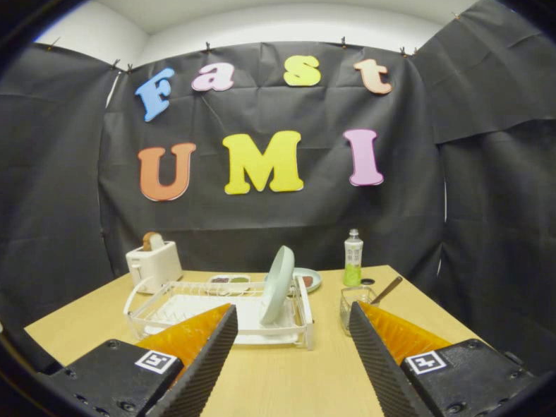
d(the green bottle @ (353, 259), the toaster @ (154, 260)): 63.7 cm
more remote of the toaster @ (154, 260) and the spot at pixel (264, 248): the spot at pixel (264, 248)
range to the green bottle @ (353, 259): 66.8 cm
